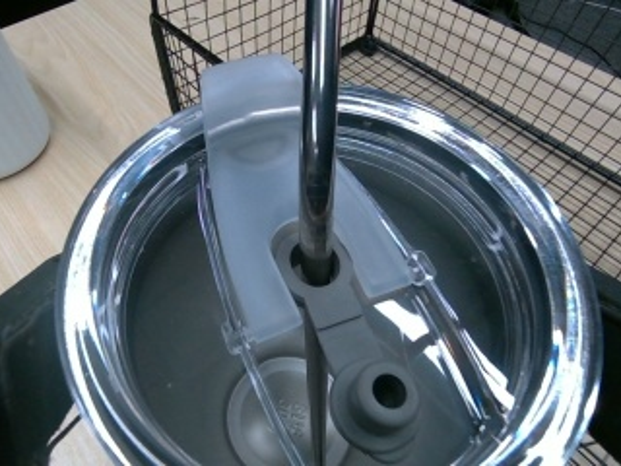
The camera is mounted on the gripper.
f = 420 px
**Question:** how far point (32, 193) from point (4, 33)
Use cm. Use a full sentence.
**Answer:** From point (32, 193) to point (4, 33) it is 21.6 cm.

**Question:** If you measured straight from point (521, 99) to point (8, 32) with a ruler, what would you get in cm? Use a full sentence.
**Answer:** As the crow flies, point (521, 99) to point (8, 32) is 46.8 cm.

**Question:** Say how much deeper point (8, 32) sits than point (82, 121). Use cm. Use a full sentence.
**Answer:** The depth of point (8, 32) minus the depth of point (82, 121) comes out to 6.3 cm.

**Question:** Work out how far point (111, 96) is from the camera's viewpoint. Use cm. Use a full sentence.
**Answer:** Point (111, 96) lies at roughly 33.3 cm from the camera.

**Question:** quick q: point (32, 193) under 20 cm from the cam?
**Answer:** nope

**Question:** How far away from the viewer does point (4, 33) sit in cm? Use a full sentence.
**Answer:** Measured from the camera, point (4, 33) is 37.5 cm away.

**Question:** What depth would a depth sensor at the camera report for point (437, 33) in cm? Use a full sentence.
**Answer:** From where the picture was taken, point (437, 33) is about 40.6 cm away.

